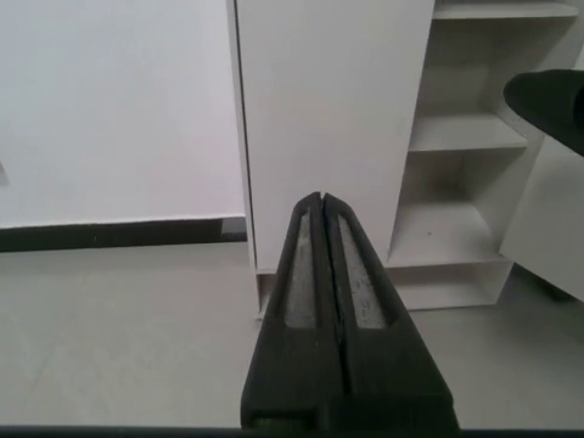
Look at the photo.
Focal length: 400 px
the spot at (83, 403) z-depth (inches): 23.9
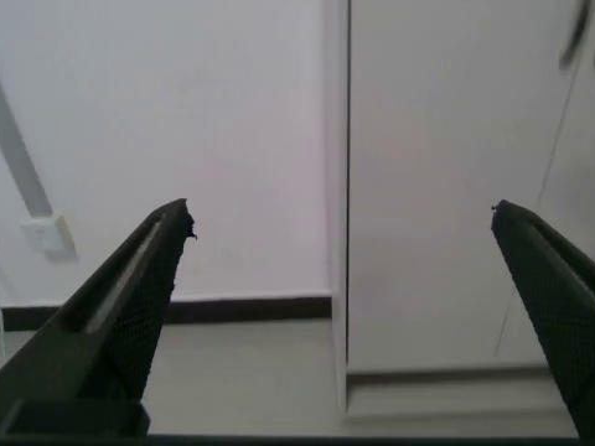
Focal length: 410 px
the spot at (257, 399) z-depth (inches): 27.7
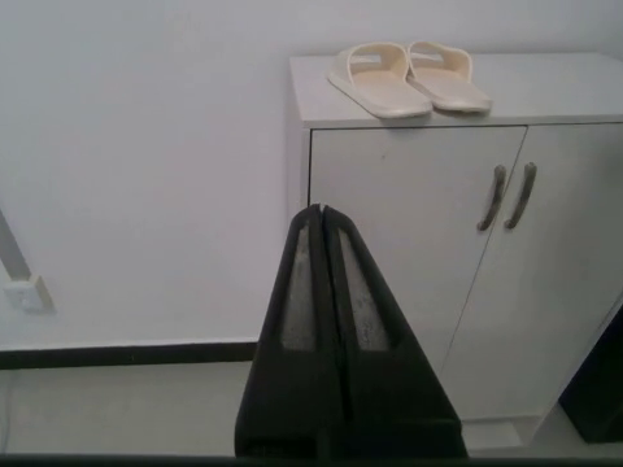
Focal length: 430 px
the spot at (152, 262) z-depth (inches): 31.1
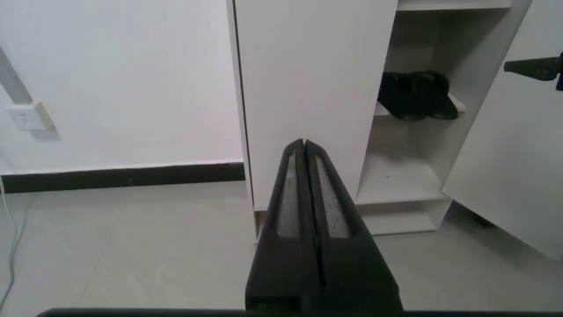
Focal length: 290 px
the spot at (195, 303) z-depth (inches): 22.9
